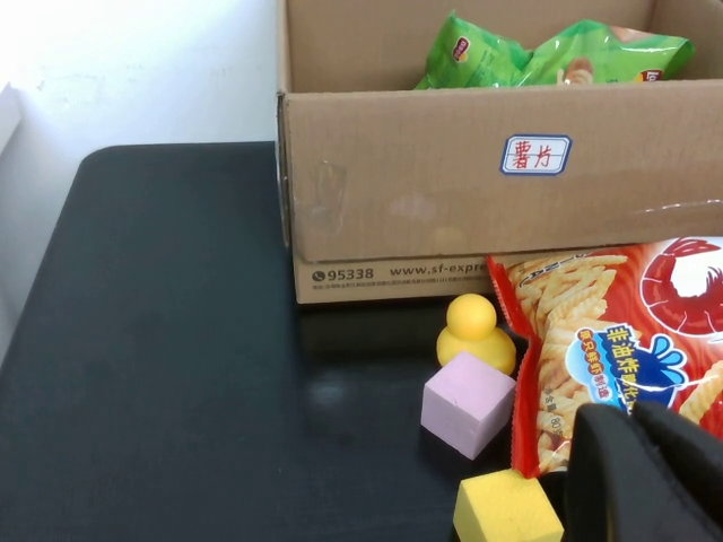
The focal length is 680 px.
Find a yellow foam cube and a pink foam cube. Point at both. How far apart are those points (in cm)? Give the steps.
Yellow foam cube: at (504, 508), depth ~ 31.3 cm
Pink foam cube: at (468, 402), depth ~ 36.1 cm
Gap in the image plane ~ 4.0 cm
Depth gap = 36.1 - 31.3 = 4.8 cm
Total distance = sqrt(gap in the image plane**2 + depth gap**2) = sqrt(4.0**2 + 4.8**2) = 6.2 cm
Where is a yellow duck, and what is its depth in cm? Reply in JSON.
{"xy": [475, 331], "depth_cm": 40.4}
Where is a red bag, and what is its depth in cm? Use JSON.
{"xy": [634, 329], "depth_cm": 33.8}
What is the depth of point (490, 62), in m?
0.480
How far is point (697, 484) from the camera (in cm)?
8.9
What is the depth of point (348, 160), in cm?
38.0
